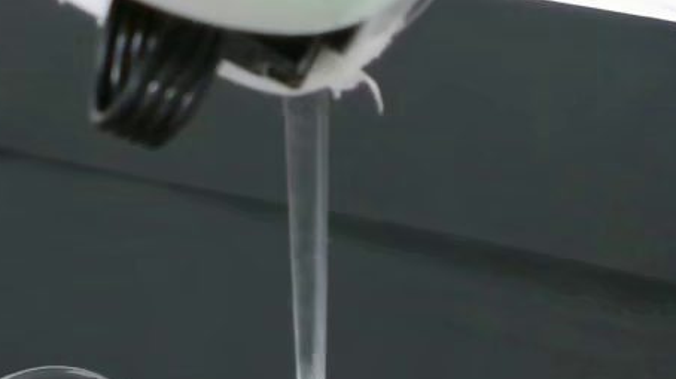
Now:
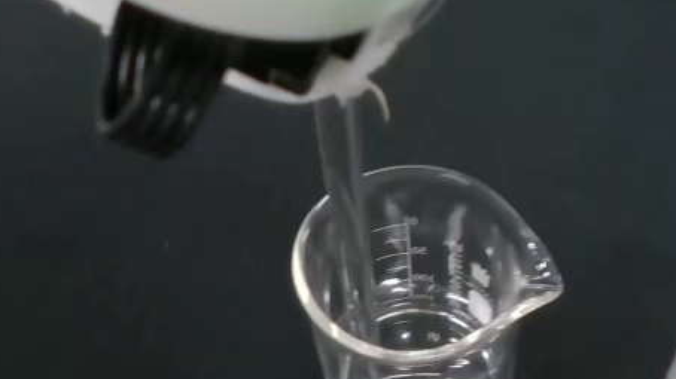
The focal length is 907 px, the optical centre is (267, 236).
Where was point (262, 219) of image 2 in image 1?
out of view
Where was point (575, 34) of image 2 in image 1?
[196, 247]
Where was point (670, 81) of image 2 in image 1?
[265, 283]
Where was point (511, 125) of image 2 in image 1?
[148, 322]
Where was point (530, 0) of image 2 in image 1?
[162, 220]
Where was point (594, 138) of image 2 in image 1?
[211, 330]
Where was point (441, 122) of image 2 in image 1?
[91, 321]
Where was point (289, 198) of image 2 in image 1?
out of view
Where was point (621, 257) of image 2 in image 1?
out of view
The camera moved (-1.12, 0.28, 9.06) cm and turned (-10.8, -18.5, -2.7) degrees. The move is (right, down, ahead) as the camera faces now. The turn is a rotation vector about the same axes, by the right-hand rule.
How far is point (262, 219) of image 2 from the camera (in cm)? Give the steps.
In image 1: out of view, so can't triangulate
Depth by eye ~ 39.9 cm
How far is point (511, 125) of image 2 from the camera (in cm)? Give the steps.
In image 1: (148, 322)
Lens distortion: small
Without the rotation = (148, 322) rotated by (10.8, 18.5, 2.7) degrees = (445, 150)
Disparity in x = 445 - 511 = -66 px
Pixels from centre = 445 - 267 = 178 px
Depth = (focal length * move right - pixels from centre * move ahead) / disparity = (907 * (-1.12) - 178 * 9.06) / (-66) = (-1015.84 - 1612.68) / (-66) = -2628.52 / (-66) = 39.8 cm
